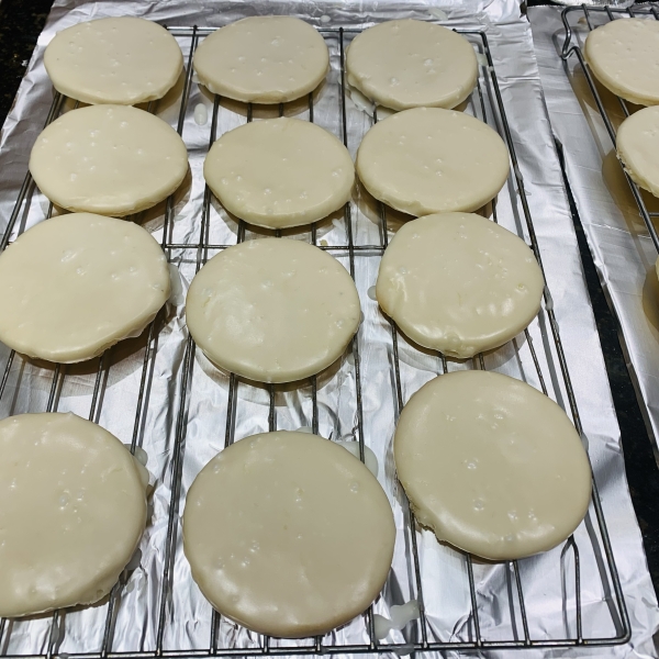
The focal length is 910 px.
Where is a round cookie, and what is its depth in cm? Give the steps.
Location: (289, 535)
Endpoints: (190, 489), (383, 579)
Size in the image = √((383 − 190)² + (579 − 489)²) = 213 px
Physical size ≈ 8.3 cm
Distance from the camera = focal length × physical size ÷ size in the image = 910 × 8.3 ÷ 213 = 35.5 cm
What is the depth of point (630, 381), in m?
0.42
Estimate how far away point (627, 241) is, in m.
0.46
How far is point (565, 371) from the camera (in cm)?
40.5
